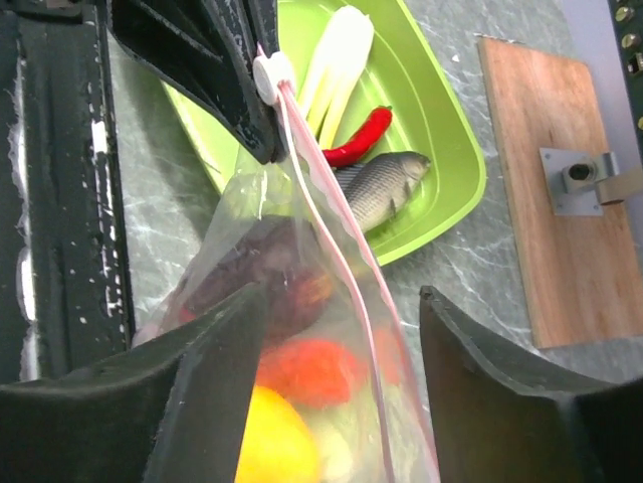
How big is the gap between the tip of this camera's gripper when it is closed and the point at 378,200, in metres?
0.30

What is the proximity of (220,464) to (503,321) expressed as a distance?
47.7 centimetres

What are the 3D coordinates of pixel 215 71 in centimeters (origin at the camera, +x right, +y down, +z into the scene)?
(-3.9, -6.2, 16.3)

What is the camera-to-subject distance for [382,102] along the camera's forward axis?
524mm

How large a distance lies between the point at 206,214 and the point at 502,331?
0.36 m

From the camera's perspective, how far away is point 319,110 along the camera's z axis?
1.513 feet

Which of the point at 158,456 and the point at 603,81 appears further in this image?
the point at 603,81

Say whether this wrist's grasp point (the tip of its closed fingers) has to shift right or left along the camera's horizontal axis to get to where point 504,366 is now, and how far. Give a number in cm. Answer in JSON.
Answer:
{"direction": "right", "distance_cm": 2.7}

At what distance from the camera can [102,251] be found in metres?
0.39

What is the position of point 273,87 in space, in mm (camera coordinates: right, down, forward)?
(-16, -52, 147)

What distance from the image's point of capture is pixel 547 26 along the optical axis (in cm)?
68.9

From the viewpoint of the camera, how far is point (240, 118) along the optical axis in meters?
0.17

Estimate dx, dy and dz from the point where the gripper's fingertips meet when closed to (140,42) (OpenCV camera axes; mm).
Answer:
(-76, -95, 24)

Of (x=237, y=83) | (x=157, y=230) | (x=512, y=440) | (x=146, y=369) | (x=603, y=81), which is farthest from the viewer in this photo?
(x=603, y=81)

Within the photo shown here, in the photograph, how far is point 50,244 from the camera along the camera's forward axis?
37.6 cm

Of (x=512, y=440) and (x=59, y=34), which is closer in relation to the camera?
(x=512, y=440)

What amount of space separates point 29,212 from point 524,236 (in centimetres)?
53.1

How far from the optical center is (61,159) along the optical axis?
15.60 inches

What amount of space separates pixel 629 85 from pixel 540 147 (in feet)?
0.93

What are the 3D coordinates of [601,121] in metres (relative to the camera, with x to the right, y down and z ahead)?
(0.449, -0.193, 0.660)

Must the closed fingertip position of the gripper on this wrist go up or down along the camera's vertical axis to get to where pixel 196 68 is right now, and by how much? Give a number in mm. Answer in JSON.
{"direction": "up", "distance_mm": 84}

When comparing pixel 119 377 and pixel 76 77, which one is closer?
pixel 119 377

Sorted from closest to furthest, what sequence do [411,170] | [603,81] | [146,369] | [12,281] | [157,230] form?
[146,369] → [12,281] → [157,230] → [411,170] → [603,81]

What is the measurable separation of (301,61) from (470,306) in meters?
0.35

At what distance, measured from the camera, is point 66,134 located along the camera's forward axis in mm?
403

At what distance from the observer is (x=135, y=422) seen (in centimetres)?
6.6

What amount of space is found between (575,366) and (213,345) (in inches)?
22.53
